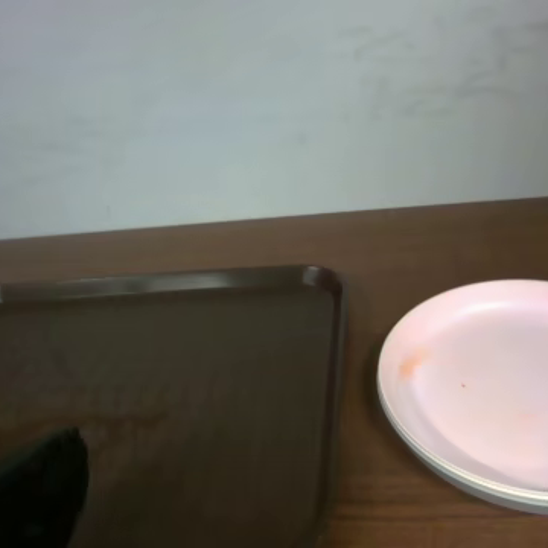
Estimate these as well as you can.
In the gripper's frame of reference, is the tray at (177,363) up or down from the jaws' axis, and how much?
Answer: 160 millimetres down.
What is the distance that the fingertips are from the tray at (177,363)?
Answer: 324 millimetres.
